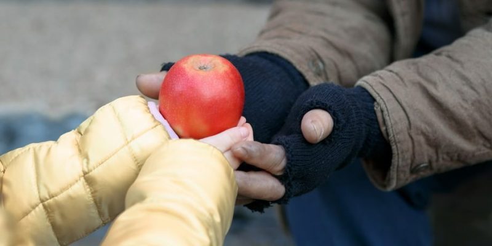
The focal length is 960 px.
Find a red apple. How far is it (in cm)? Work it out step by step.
Pixel: (202, 96)
Edges: (167, 120), (237, 71)
Size in the image = √((237 − 167)² + (120 − 71)²) = 85 px
Actual size ≈ 7.8 cm
Depth = focal length × actual size / size in the image = 960 × 7.8 / 85 = 88.1 cm
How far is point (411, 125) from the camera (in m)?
0.935
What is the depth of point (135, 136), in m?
0.823
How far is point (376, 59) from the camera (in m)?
1.091
